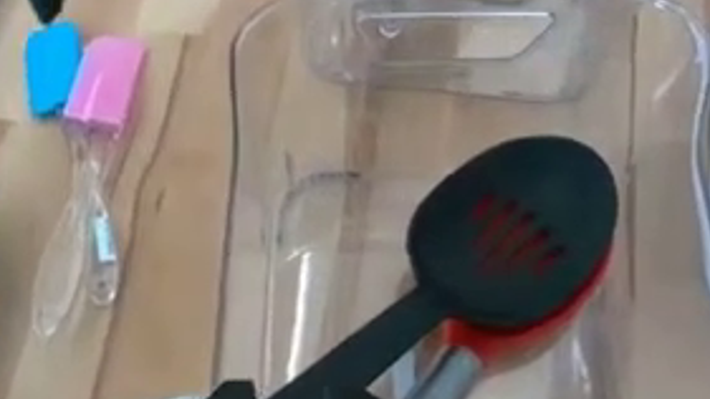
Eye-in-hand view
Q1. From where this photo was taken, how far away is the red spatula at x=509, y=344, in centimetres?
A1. 34.8 centimetres or so.

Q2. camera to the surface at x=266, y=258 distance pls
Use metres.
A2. Looks like 0.378 metres.

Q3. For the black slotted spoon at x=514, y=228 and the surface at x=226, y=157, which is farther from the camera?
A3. That's the surface at x=226, y=157.

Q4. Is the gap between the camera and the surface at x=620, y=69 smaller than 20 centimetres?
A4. no

